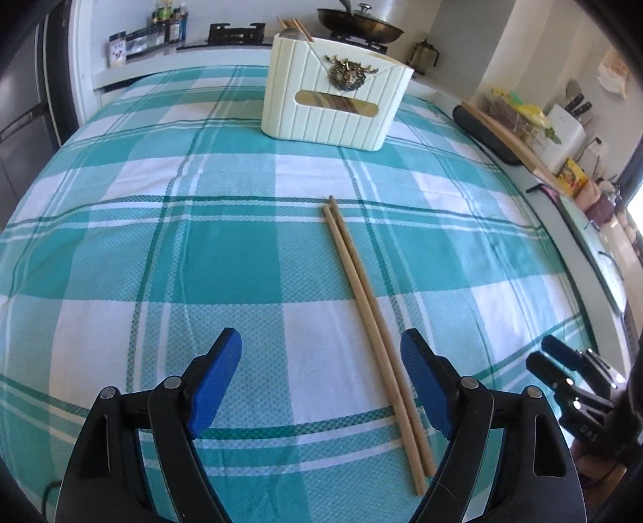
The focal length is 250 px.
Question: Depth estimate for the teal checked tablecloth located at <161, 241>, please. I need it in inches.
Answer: Approx. 6.1 in

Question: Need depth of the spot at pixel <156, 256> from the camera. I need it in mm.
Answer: Approx. 149 mm

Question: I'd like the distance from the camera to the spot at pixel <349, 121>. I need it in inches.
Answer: Approx. 9.9 in

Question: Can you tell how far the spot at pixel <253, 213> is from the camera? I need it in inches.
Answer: Approx. 7.5 in

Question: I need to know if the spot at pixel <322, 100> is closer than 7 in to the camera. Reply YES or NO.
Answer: NO

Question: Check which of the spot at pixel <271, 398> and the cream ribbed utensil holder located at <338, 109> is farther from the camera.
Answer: The cream ribbed utensil holder located at <338, 109>

